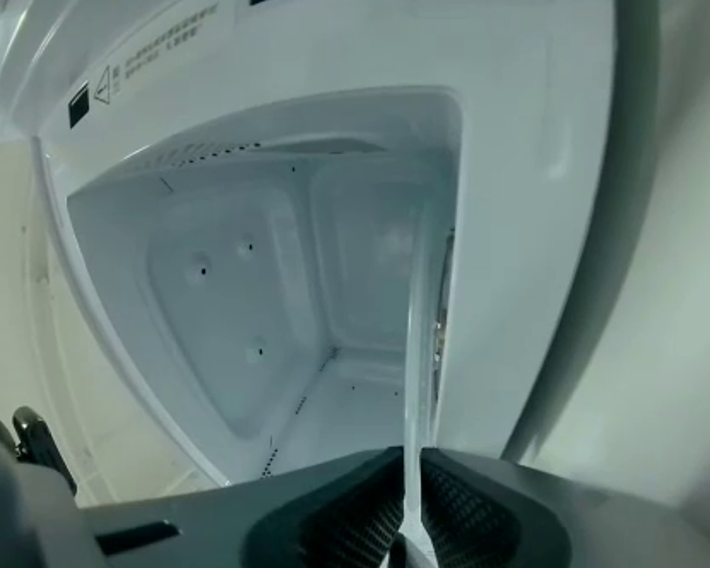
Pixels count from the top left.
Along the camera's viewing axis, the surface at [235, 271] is twenty-six centimetres out.
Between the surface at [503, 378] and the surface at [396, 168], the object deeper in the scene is the surface at [396, 168].
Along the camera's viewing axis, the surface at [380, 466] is eight centimetres out.
